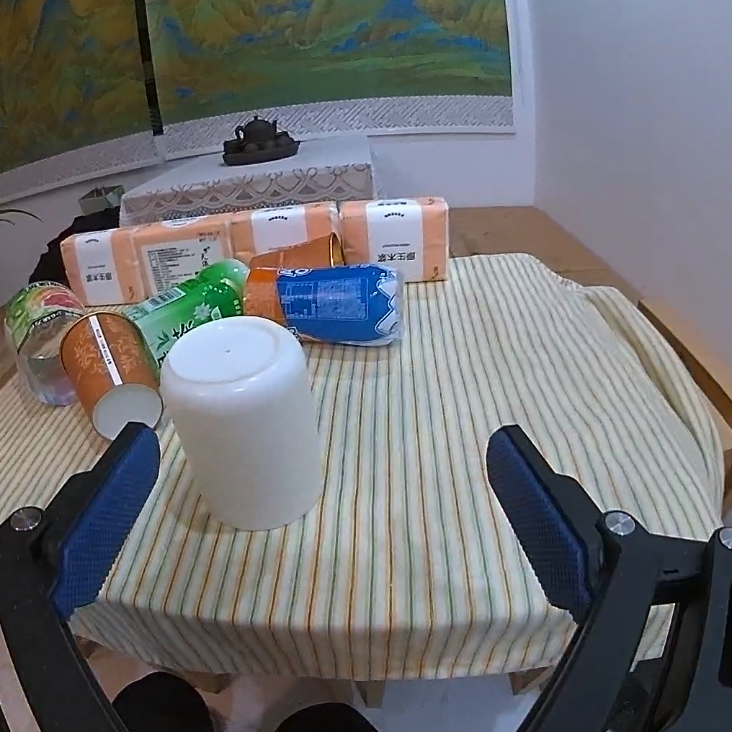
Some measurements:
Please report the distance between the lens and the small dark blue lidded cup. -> Not in view
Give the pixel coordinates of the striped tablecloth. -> (500, 395)
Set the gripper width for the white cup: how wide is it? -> 6.9 centimetres
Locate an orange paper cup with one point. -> (106, 359)
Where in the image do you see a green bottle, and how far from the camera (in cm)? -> (196, 309), 35.8 centimetres
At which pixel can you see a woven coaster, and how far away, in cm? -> Not in view
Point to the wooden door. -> No wooden door visible
